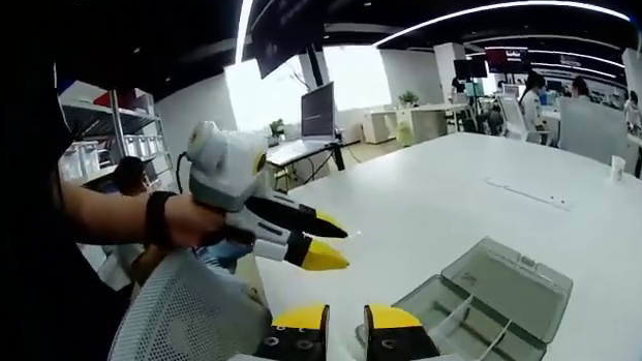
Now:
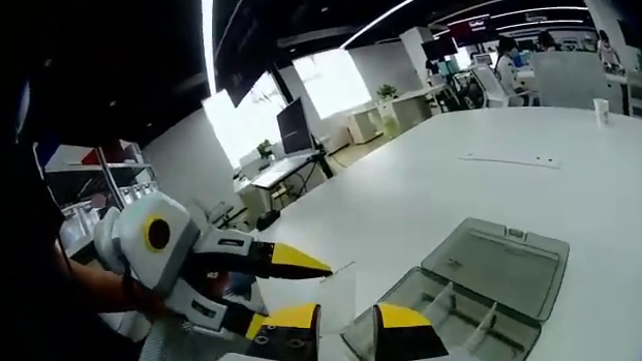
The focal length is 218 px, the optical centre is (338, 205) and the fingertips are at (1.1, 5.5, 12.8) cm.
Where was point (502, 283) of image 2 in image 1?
[513, 304]
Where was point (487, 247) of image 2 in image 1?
[501, 269]
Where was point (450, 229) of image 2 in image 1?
[468, 245]
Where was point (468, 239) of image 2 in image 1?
[484, 259]
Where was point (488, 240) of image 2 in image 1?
[501, 264]
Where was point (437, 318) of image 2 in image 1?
[449, 328]
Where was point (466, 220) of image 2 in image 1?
[484, 240]
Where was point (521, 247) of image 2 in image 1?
[530, 276]
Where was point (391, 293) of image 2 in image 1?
[411, 296]
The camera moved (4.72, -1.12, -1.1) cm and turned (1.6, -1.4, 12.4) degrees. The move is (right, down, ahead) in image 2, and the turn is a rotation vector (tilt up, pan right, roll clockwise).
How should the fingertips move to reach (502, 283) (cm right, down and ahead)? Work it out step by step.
Same point in image 1: (513, 304)
Lens distortion: too large to triangulate
Depth ≈ 16.7 cm
Right of the camera ≈ 16.9 cm
Down from the camera ≈ 8.1 cm
From the fingertips = (right, down, depth) - fingertips = (16.9, 8.1, 16.7) - (1.1, 5.5, 12.8) = (15.8, 2.6, 3.9) cm
Between the fingers? no
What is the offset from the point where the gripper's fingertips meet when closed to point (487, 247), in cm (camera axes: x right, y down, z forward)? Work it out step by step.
Same point in image 1: (501, 269)
Lens distortion: too large to triangulate
Depth ≈ 22.4 cm
Right of the camera ≈ 18.6 cm
Down from the camera ≈ 5.3 cm
From the fingertips = (right, down, depth) - fingertips = (18.6, 5.3, 22.4) - (1.1, 5.5, 12.8) = (17.5, -0.2, 9.6) cm
Between the fingers? no
